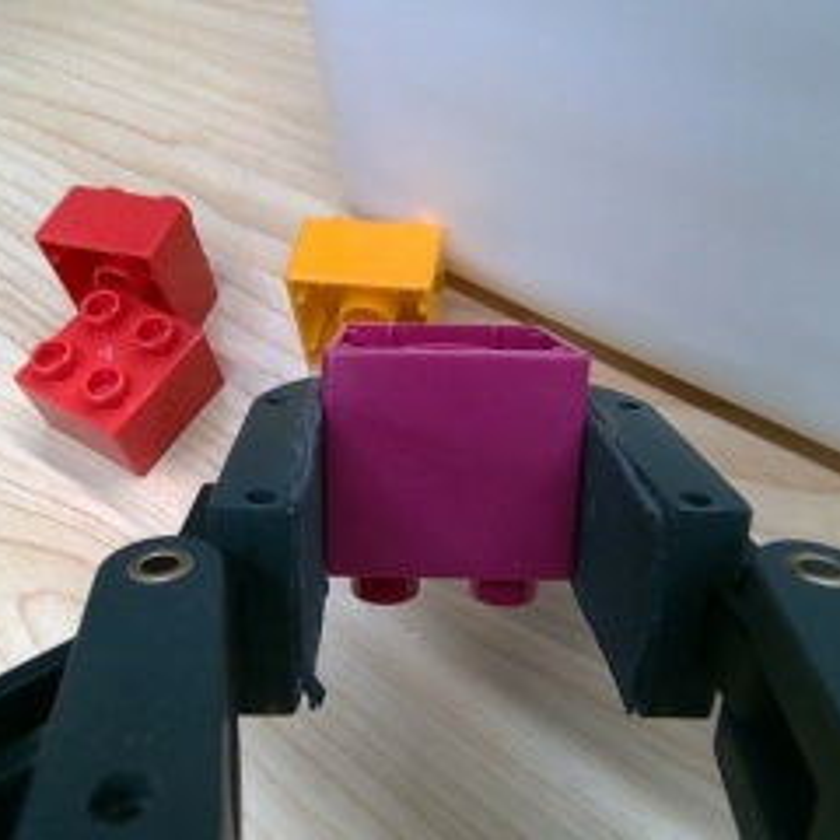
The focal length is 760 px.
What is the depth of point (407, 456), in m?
0.10
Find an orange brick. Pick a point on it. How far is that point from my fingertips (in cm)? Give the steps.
Where the fingertips would meet: pixel (443, 464), depth: about 11.2 cm
Orange brick: pixel (369, 278), depth: about 15.9 cm
Ahead = object depth - fingertip depth = 15.9 - 11.2 = 4.7 cm
Right of the fingertips: about -1.2 cm
Down from the fingertips: about -3.6 cm
Distance = sqrt(ahead^2 + right^2 + down^2) = sqrt(4.7^2 + (-1.2)^2 + (-3.6)^2) = 6.0 cm
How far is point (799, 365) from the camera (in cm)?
13.8
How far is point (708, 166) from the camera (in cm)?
11.9
